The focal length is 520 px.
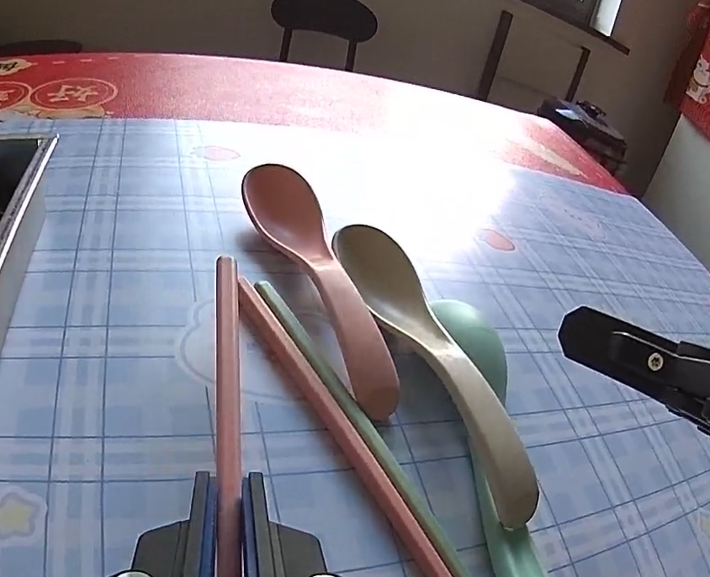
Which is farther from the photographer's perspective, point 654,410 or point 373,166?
point 373,166

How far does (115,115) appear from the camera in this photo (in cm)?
33.1

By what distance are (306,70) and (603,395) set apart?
447 millimetres

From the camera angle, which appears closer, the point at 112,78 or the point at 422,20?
the point at 112,78

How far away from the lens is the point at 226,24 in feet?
3.604

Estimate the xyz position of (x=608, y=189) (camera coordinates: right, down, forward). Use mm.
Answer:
(290, -115, 528)

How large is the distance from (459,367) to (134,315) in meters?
0.122

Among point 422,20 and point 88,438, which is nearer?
point 88,438

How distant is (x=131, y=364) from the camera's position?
0.544ft

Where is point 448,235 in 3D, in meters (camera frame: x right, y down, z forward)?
(0.057, -0.032, 0.307)

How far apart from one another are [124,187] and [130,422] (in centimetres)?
15.5

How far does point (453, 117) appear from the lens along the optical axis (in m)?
0.533

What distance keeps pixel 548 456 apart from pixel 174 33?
3.944ft

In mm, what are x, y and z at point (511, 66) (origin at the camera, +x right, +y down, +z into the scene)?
(503, -665, 1423)

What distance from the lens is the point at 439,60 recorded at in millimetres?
1345

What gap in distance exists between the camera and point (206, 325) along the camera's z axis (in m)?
0.191

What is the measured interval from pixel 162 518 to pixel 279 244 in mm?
132

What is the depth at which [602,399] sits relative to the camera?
0.761 feet

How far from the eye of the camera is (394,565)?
0.137 meters

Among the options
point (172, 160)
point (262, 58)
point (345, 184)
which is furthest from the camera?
point (262, 58)

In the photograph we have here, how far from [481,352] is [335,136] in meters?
0.238

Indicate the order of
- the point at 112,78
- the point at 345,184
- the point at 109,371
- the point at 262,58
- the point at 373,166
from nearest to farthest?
the point at 109,371, the point at 345,184, the point at 373,166, the point at 112,78, the point at 262,58

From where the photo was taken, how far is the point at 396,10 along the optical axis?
1220 mm
